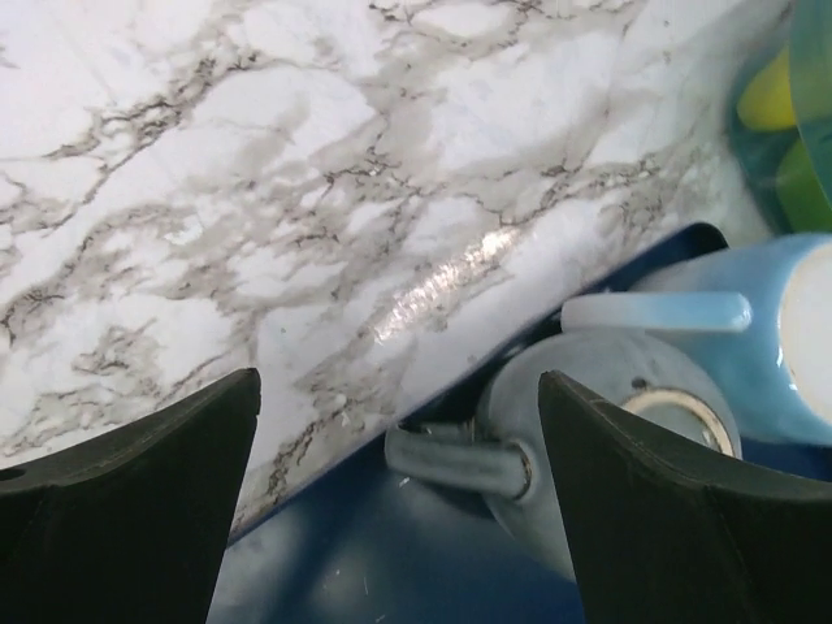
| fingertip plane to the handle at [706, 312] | 4.2 cm |
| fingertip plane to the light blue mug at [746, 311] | 3.8 cm |
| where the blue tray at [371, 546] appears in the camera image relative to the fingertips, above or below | Below |
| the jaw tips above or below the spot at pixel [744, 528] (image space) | Above |
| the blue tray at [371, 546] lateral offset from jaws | Left: 1.5 cm |
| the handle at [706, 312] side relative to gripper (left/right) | Right |
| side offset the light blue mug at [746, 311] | Right: 12.5 cm |
